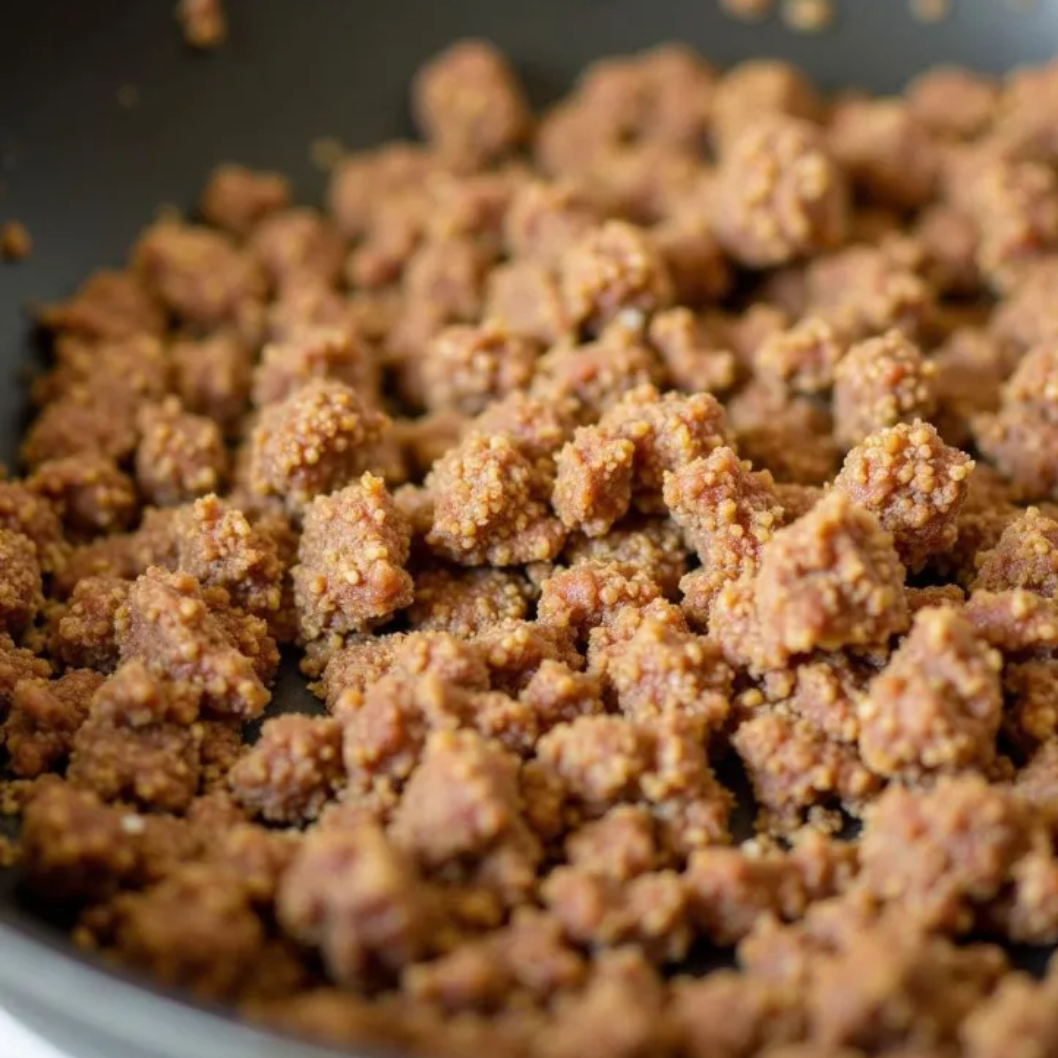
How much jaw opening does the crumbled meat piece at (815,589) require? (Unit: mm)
Around 13 mm.
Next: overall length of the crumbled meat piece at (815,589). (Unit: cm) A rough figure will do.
Around 2 cm.
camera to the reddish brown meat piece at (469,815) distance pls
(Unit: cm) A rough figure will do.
Around 22 cm.
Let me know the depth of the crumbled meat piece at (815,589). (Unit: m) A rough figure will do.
Around 0.23 m.
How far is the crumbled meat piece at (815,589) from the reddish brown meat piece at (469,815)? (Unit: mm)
Around 40 mm.
